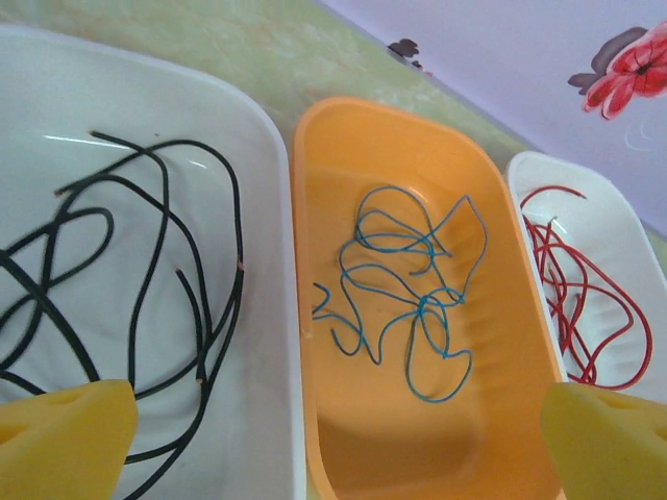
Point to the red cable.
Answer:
[563,297]

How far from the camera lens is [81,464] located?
0.077 m

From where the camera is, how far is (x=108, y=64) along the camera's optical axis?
0.657 ft

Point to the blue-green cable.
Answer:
[422,304]

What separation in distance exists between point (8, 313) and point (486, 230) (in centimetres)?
28.7

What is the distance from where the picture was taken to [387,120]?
10.79 inches

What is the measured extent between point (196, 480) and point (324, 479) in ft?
0.241

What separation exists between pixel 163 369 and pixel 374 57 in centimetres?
33.8

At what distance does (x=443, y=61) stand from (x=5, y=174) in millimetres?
407

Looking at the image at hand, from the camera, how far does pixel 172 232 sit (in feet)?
0.782

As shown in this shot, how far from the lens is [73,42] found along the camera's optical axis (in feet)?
0.627

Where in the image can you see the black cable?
[239,260]

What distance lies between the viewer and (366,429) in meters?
0.241

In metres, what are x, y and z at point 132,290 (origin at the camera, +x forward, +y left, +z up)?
(0.217, 0.107, -0.022)

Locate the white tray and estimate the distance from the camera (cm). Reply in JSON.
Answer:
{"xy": [273, 141], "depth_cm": 21.9}

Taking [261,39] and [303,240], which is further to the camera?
[261,39]

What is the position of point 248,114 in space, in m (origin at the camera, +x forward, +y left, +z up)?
(0.223, 0.046, 0.074)

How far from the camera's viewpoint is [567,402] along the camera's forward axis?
0.279 feet

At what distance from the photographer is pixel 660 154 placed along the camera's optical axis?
1.519 ft

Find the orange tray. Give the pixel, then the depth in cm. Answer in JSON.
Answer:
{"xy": [438, 135], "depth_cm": 29.2}

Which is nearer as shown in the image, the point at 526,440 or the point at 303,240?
the point at 303,240

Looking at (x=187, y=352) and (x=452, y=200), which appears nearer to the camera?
(x=187, y=352)
